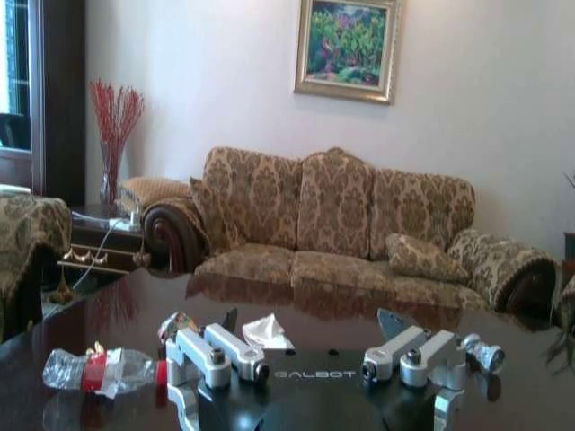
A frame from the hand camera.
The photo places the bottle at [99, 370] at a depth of 0.52 m.
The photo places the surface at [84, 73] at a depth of 2.40 m.
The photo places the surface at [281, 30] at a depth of 2.34 m.
